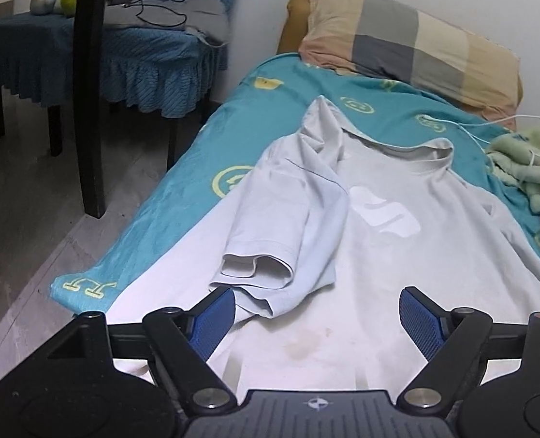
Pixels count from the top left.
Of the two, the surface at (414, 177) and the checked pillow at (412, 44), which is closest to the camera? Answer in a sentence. It looks like the surface at (414, 177) is nearer.
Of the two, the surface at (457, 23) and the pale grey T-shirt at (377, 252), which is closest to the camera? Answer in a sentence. It looks like the pale grey T-shirt at (377, 252) is nearer.
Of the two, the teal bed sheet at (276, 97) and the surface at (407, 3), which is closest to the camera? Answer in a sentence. It looks like the teal bed sheet at (276, 97) is nearer.
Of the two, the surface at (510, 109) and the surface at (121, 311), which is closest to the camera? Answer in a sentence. It looks like the surface at (121, 311) is nearer.
